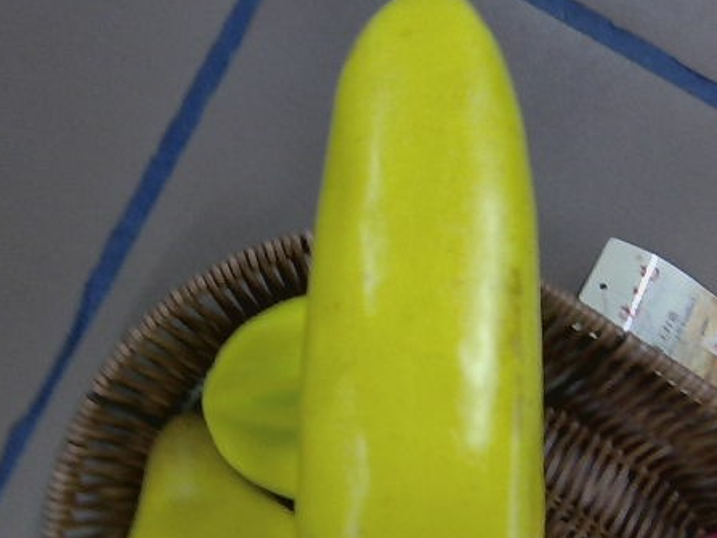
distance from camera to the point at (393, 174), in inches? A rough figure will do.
The camera is 5 inches from the point at (393, 174).

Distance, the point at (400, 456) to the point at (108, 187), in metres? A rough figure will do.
About 0.23 metres, straight-line.

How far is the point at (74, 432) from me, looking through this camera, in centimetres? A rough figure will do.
About 25 centimetres from the camera.

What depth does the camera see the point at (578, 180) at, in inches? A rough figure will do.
It's about 12 inches away.

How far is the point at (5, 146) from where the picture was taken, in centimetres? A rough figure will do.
Its depth is about 30 centimetres.

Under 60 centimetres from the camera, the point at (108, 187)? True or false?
true

